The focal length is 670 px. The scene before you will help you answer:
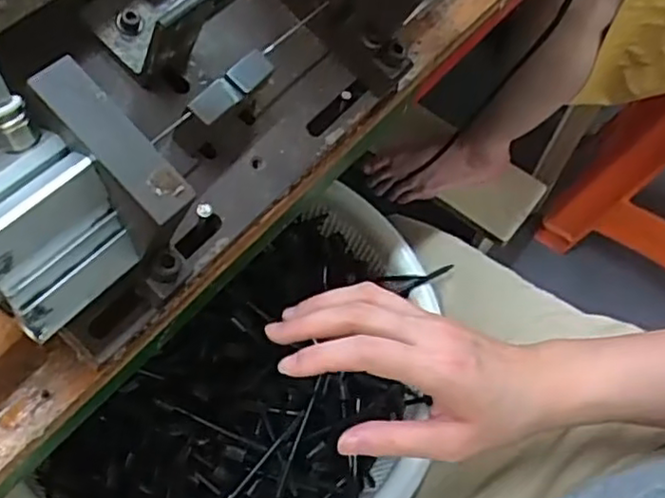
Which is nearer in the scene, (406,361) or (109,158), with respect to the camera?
(109,158)

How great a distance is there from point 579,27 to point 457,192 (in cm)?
37.7

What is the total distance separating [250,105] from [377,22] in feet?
0.259

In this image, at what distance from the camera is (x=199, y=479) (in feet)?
1.471

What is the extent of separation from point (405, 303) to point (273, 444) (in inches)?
5.65

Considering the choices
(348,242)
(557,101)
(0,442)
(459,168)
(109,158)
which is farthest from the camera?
(459,168)

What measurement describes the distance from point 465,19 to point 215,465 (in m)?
0.340

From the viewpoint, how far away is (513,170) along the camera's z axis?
1150mm

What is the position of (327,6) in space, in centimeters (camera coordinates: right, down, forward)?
(-0.4, -12.5, 34.6)

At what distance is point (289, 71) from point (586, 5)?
1.734 ft

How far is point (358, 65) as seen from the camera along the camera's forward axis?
36.8 cm

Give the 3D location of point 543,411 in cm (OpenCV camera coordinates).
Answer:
(10.8, 8.5, 37.0)

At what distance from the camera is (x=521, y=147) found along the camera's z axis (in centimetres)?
113.0

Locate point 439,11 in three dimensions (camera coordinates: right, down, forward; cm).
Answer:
(6.8, -15.6, 45.3)

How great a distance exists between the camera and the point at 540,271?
1.292 meters

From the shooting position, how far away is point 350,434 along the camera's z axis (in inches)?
14.32

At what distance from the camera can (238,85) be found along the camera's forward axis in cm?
30.4

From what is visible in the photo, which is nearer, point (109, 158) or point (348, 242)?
point (109, 158)

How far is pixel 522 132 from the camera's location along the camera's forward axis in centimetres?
101.4

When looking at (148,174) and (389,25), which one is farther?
(389,25)

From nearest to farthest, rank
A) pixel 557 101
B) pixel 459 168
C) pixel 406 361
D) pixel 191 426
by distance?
pixel 406 361, pixel 191 426, pixel 557 101, pixel 459 168

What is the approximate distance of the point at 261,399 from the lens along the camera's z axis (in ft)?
1.465

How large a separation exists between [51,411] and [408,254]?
1.151ft
